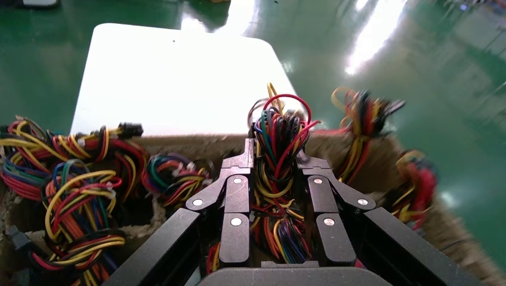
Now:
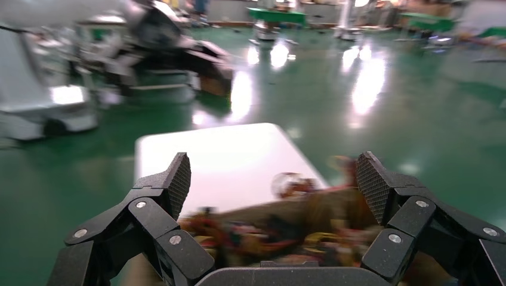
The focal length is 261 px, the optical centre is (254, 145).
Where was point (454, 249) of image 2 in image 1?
on the gripper
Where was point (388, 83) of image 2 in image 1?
[399, 31]
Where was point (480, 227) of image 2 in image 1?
on the gripper
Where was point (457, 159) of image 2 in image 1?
[441, 127]
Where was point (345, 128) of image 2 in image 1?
[343, 70]
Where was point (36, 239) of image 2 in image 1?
out of view
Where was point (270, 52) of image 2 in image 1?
out of view
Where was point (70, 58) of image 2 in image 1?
out of view
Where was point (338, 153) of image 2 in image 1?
[327, 95]
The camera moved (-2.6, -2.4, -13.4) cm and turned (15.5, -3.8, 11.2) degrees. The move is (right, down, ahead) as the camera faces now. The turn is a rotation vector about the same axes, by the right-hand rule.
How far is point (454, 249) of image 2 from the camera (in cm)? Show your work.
Match in image 1: it moves with the camera, so can't triangulate
Depth by eye ≈ 9.0 cm
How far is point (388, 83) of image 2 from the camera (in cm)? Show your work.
Match in image 1: (399, 31)
Lens distortion: small
With the camera's turn undone = (399, 31) rotated by (-15.5, 3.8, -11.2) degrees = (391, 80)
Shift in x = 391 − 388 = 3 px, too small to triangulate
Depth by eye ≈ 366.1 cm
